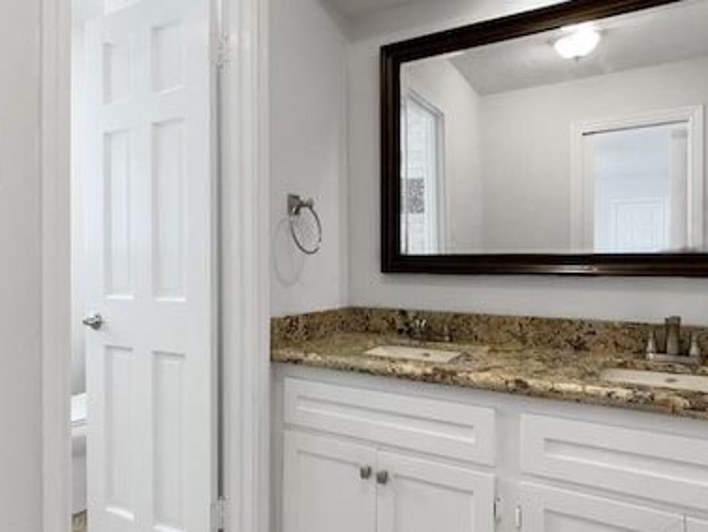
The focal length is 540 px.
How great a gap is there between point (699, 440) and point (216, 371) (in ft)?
4.14

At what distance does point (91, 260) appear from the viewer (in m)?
1.94

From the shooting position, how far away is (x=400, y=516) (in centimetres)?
151

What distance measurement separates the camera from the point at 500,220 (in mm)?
1959

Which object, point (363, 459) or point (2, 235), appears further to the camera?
point (363, 459)

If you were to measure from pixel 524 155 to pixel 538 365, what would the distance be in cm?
77

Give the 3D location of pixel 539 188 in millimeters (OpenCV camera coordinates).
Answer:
(626, -263, 1902)

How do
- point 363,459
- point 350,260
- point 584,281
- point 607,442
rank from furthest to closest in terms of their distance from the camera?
point 350,260 → point 584,281 → point 363,459 → point 607,442

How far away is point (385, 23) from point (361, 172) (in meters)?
0.59

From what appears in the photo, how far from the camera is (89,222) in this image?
194 cm

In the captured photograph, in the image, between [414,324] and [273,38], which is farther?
[414,324]

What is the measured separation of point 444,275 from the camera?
2061mm

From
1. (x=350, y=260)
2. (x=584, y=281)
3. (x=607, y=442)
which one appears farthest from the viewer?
(x=350, y=260)

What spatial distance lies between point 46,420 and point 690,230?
1791 millimetres

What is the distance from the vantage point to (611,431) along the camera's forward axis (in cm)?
126

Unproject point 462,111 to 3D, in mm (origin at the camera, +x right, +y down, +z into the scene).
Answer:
(393, -570, 2036)

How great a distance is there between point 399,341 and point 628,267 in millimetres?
781

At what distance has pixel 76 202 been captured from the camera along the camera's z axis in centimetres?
307

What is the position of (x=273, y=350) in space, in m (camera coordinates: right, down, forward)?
(-0.27, 0.28, 1.73)

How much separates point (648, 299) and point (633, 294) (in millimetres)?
43

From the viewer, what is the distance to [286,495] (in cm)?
171

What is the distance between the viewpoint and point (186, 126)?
169cm

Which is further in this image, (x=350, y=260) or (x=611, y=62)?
(x=350, y=260)
